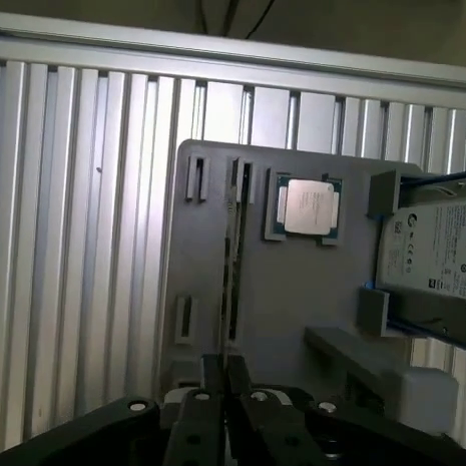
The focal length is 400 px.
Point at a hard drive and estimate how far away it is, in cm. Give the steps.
Position in the image: (445, 260)
Edge pixels: (444, 176), (444, 339)
Apparent span = 339 - 176 = 163 px
True span ≈ 10.5 cm
Depth = focal length · true span / apparent span = 400 · 10.5 / 163 = 25.8 cm
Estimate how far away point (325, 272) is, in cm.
32.7
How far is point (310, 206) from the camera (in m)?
0.311
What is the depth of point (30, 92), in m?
0.314
